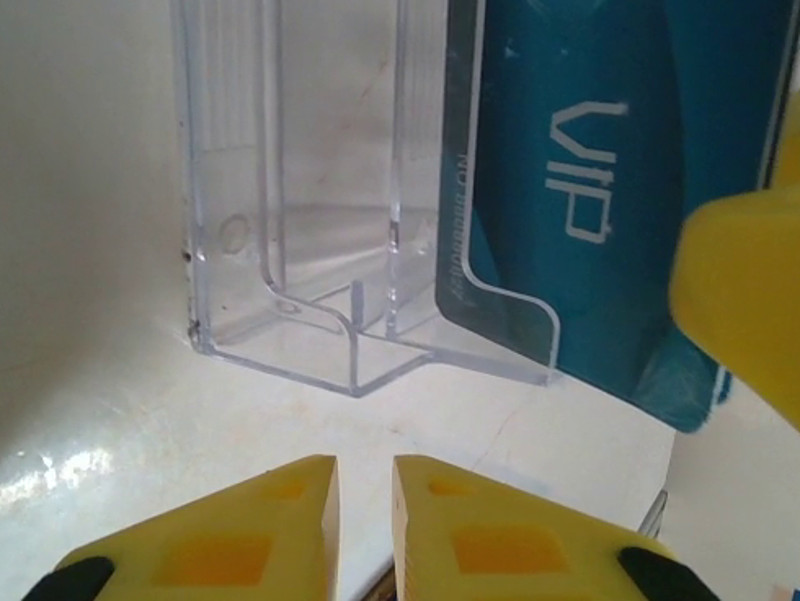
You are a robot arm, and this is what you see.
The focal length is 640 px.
| fingertip distance (the rack at pixel 306,102) | 7 centimetres |
| gripper advance to level with the teal card marked VIP at pixel 600,118 | 2 centimetres |
| left-right and up-down from the gripper's centerline to the teal card marked VIP at pixel 600,118 | 3 centimetres right, then 5 centimetres up |
